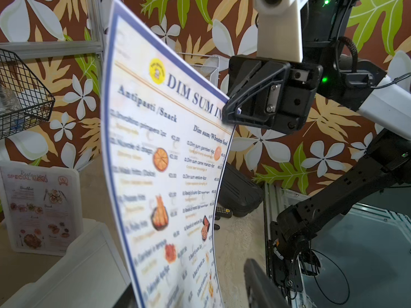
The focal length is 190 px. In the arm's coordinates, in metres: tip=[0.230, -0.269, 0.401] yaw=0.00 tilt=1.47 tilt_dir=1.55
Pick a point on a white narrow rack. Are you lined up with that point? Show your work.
White narrow rack: pixel (66, 273)
Going straight down, the gripper lands at: (194, 302)
Error right in the image ≈ -0.170 m
Error up in the image ≈ 0.092 m
Image right, in the arm's axes = (cos(yaw), sin(yaw)) = (cos(0.00), sin(0.00)) = (1.000, 0.000)
Image up, in the arm's axes = (-sin(yaw), cos(yaw)) = (0.000, 1.000)
Move = error right × image right + error up × image up = -0.170 × (1.000, 0.000) + 0.092 × (0.000, 1.000) = (-0.170, 0.092) m
New position = tip + move = (0.230, -0.269) + (-0.170, 0.092) = (0.060, -0.177) m
Distance to move = √((-0.170)² + 0.092²) = 0.193 m
Lined up (within 0.02 m)? 0.193 ≥ 0.02, so no
